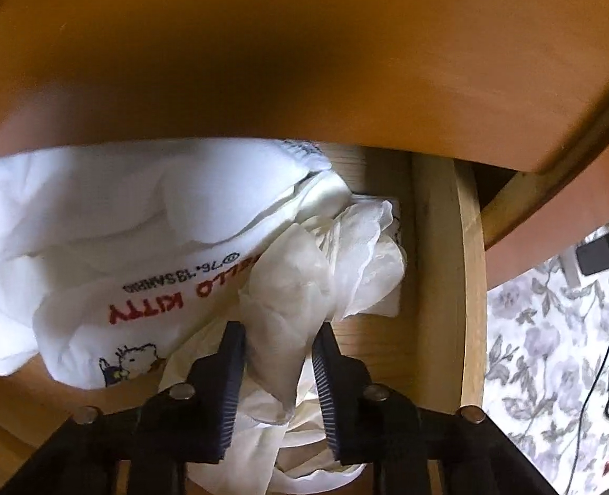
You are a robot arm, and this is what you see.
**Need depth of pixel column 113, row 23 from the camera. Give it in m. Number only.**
0.049

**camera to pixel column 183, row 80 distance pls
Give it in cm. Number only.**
6.9

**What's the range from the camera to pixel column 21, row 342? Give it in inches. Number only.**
4.7

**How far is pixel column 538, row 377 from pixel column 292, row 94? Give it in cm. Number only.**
42.9

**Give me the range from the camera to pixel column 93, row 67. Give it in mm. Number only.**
61

